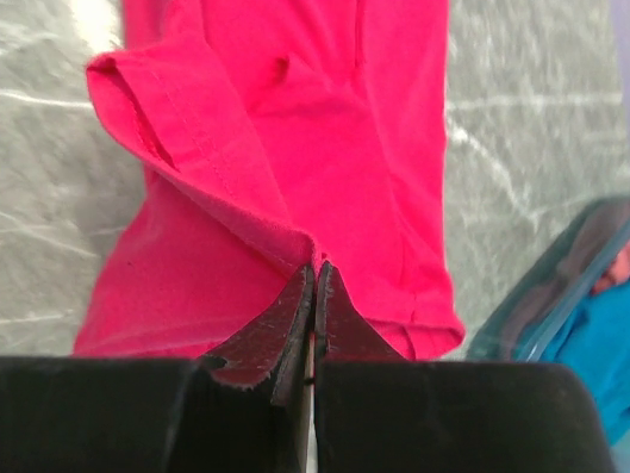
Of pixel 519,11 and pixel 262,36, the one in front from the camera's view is pixel 262,36.
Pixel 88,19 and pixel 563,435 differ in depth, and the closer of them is pixel 563,435.
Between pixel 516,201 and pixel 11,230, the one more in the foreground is pixel 11,230.
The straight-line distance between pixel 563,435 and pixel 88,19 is 31.9 cm.
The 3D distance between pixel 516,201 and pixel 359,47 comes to 23.6 cm.
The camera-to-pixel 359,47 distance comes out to 34.9 cm.
